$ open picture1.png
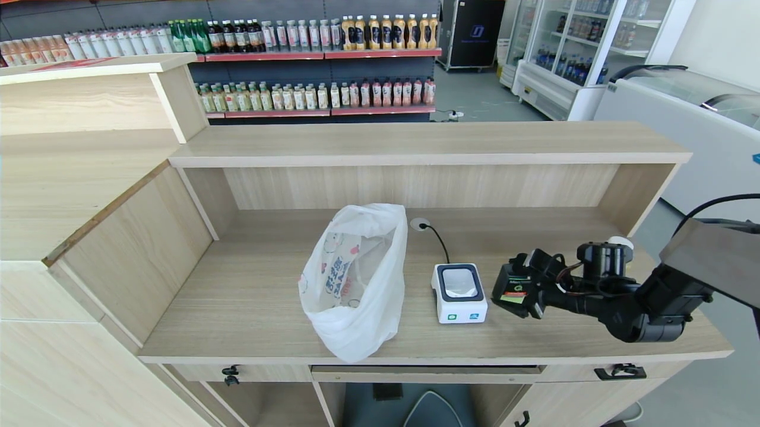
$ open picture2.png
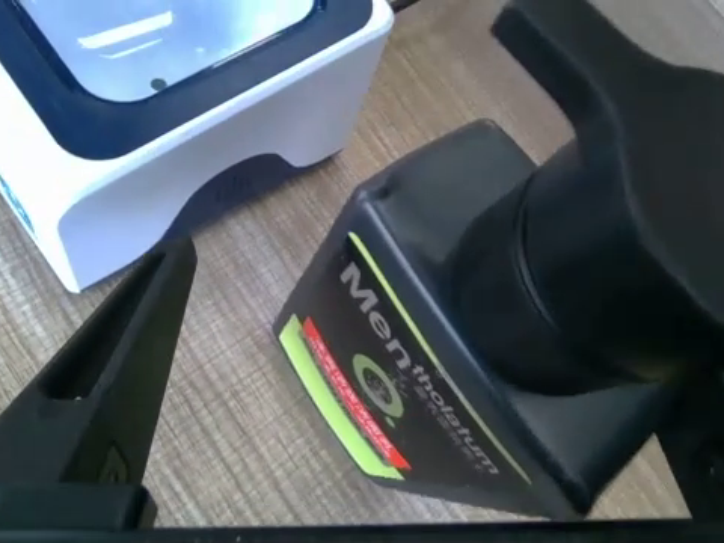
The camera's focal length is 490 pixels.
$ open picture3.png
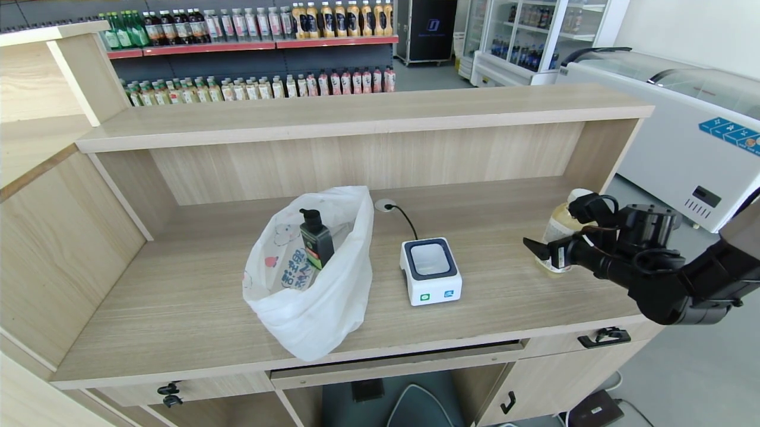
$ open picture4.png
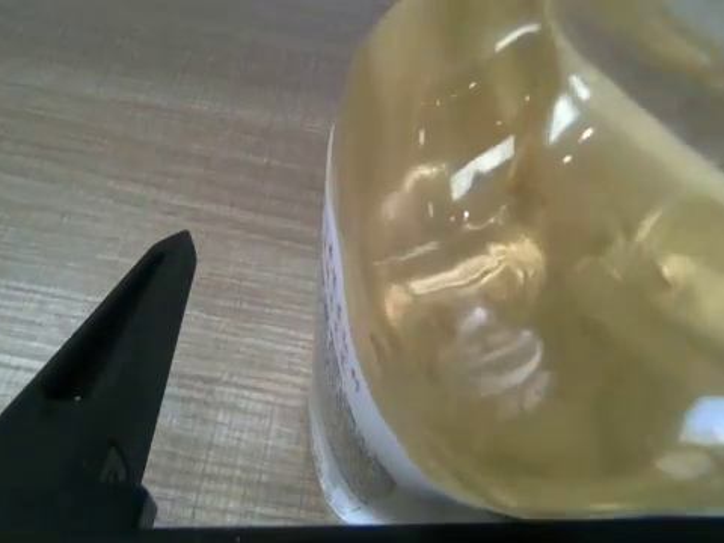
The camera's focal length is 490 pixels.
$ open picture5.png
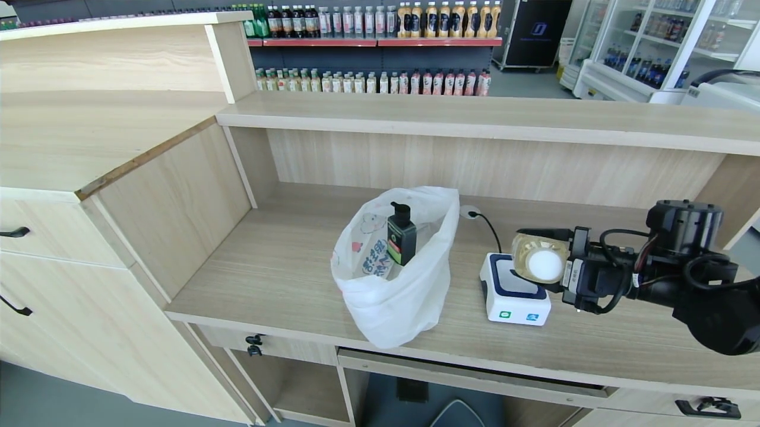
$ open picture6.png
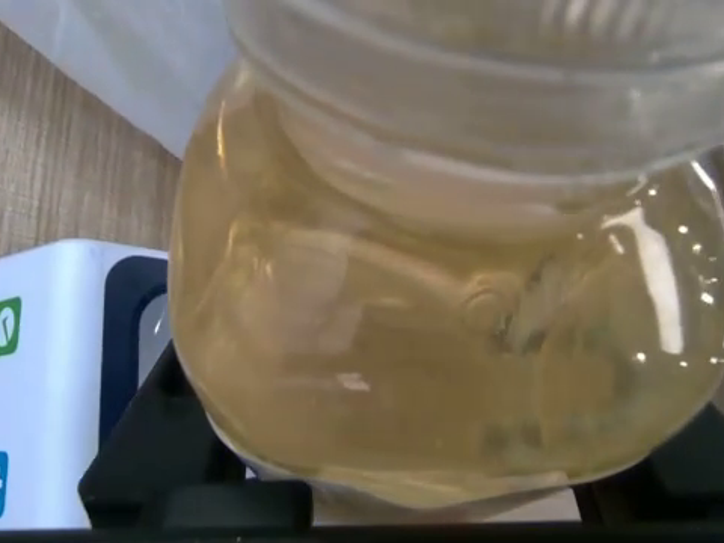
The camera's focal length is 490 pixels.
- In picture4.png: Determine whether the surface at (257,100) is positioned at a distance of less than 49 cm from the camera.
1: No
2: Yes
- 2
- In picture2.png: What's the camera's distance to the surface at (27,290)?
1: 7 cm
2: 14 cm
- 2
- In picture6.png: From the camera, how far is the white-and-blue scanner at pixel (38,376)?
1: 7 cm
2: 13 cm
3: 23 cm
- 2
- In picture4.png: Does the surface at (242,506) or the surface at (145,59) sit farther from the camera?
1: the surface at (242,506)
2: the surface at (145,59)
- 2
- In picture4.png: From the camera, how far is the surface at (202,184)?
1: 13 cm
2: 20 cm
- 2
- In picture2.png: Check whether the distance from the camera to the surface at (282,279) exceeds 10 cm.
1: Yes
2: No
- 1
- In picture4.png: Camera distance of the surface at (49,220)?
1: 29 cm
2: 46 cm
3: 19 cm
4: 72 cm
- 3
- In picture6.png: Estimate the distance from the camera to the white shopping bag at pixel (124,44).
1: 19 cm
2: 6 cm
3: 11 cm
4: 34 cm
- 1
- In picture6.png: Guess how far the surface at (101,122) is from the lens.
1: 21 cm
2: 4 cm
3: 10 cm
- 1
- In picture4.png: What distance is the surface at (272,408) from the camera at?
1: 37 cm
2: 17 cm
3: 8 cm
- 2
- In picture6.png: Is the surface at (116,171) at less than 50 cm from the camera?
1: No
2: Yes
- 2
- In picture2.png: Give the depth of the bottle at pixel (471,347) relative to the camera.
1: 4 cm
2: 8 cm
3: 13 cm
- 2
